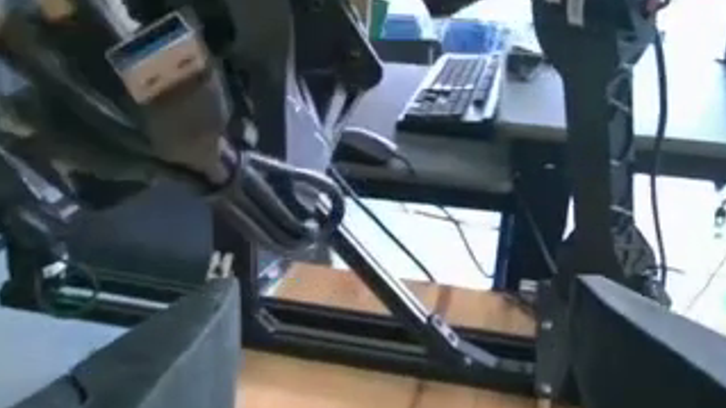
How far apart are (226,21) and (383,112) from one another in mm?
1050

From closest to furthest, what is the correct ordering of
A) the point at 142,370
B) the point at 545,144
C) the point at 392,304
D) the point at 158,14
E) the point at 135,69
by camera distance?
the point at 142,370, the point at 135,69, the point at 158,14, the point at 392,304, the point at 545,144

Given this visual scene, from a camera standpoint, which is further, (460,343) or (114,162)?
(460,343)

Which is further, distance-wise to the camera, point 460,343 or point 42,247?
point 42,247

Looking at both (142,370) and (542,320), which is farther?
(542,320)

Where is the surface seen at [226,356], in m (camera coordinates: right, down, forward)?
(-0.017, 0.019, 0.093)

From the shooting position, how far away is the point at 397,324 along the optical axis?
0.79 m

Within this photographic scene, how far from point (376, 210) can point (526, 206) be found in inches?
8.54

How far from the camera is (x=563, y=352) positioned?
742mm

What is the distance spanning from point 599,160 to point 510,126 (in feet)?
1.57

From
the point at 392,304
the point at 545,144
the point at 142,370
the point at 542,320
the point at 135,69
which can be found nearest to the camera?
the point at 142,370

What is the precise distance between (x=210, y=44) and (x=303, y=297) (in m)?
0.63

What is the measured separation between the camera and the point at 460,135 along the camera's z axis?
3.893 ft

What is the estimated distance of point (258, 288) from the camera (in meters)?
0.75

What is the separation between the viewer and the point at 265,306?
2.606 ft

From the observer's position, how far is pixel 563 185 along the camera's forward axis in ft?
3.53

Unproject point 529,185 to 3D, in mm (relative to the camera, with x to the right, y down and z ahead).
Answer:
(238, -27, 1065)

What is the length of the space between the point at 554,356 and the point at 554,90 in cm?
57.7

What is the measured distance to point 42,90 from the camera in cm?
24.7

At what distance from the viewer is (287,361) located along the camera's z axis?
0.76 m

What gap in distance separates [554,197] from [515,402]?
440 mm

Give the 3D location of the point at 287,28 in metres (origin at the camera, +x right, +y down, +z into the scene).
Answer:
(-0.025, -0.059, 0.247)

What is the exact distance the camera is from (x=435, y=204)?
1.08 metres
